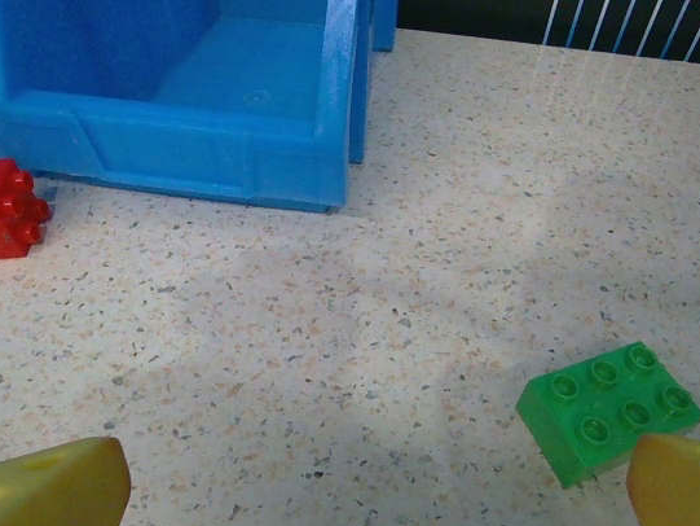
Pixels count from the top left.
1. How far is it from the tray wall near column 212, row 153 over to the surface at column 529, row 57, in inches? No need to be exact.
10in or so.
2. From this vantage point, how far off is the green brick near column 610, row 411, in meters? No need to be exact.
0.16m from the camera.
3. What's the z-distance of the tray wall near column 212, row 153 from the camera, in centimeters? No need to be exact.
About 21cm from the camera.
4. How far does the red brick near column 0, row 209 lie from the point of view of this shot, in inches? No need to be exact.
Roughly 8in.
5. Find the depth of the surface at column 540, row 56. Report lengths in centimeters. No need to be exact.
37cm from the camera.
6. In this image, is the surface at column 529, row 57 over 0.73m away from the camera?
Nope
